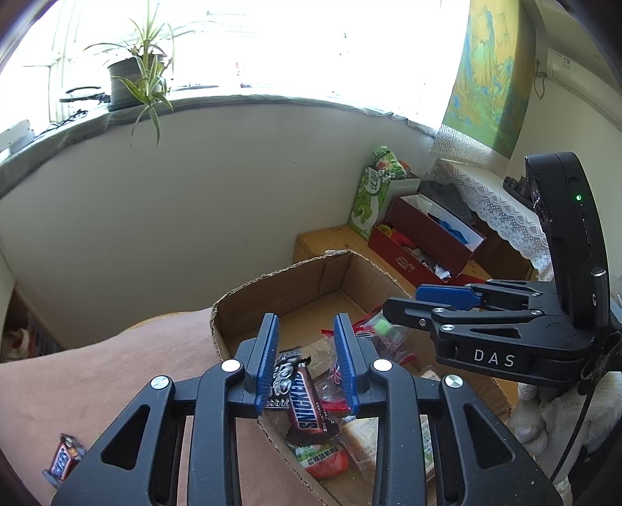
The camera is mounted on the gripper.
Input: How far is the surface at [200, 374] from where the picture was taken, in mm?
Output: It's about 190 mm away.
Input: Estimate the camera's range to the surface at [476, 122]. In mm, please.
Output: It's about 840 mm away.
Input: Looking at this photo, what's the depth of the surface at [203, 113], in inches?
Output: Roughly 16.0 in.
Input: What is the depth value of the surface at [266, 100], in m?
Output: The surface at [266, 100] sits about 0.457 m away.
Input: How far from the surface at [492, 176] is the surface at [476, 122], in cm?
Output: Straight line: 36.7 cm.
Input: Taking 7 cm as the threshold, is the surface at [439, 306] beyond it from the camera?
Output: yes
